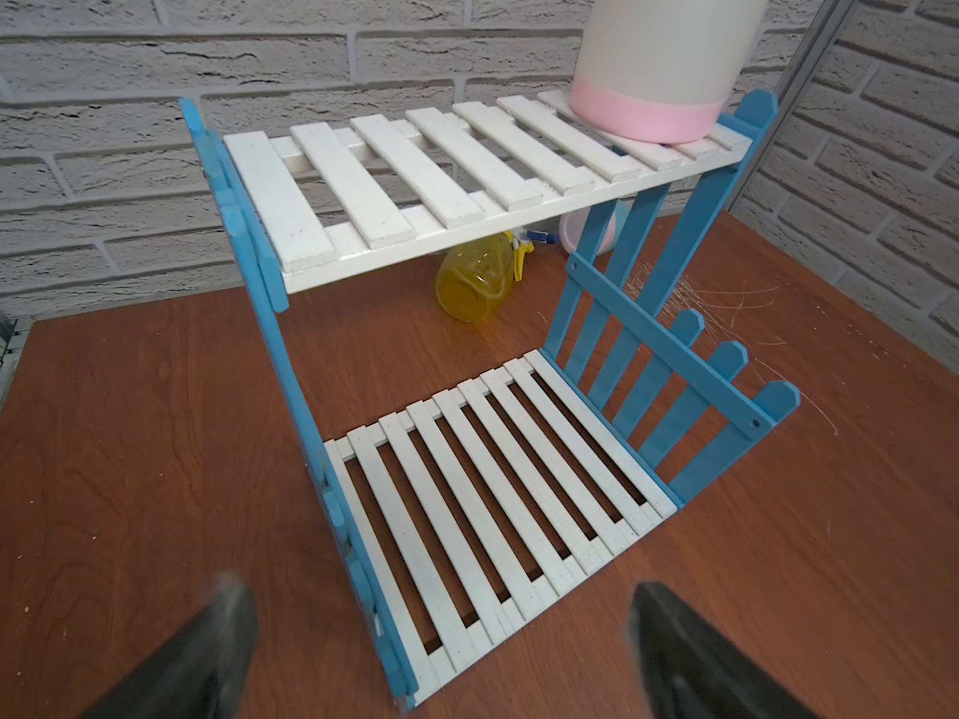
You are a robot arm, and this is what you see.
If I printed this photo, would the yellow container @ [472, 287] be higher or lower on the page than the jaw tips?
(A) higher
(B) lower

(A) higher

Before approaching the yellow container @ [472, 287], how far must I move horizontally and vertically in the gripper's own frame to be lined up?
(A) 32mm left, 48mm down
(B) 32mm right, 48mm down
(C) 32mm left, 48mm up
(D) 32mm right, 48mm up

(B) 32mm right, 48mm down

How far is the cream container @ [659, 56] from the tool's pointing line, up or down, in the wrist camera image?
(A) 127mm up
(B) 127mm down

(A) 127mm up

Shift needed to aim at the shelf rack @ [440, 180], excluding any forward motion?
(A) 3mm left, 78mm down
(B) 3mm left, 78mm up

(B) 3mm left, 78mm up

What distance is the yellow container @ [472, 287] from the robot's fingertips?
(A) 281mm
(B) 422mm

(B) 422mm

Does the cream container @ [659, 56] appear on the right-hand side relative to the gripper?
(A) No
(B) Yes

(B) Yes

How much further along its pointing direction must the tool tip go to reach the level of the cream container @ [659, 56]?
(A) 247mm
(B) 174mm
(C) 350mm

(B) 174mm

